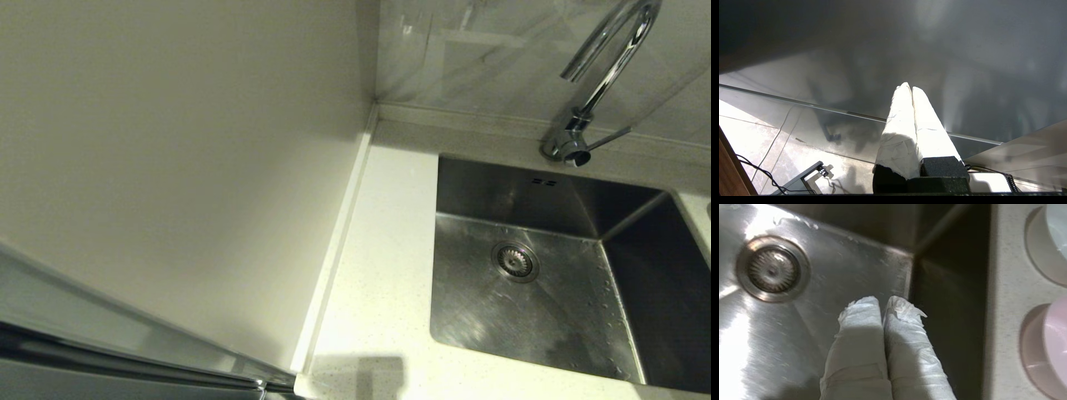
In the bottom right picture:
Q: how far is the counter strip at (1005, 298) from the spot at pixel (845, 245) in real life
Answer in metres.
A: My estimate is 0.311 metres.
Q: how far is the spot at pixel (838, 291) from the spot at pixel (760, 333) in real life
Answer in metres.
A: My estimate is 0.150 metres.
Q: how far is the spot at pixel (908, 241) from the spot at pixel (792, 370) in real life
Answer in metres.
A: My estimate is 0.301 metres.
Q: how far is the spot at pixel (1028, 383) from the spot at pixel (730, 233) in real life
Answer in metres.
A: My estimate is 0.487 metres.
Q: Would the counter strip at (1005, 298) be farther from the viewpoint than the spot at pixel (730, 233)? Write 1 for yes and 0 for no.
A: 0
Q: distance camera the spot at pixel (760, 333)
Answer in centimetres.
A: The depth is 51.9 centimetres.
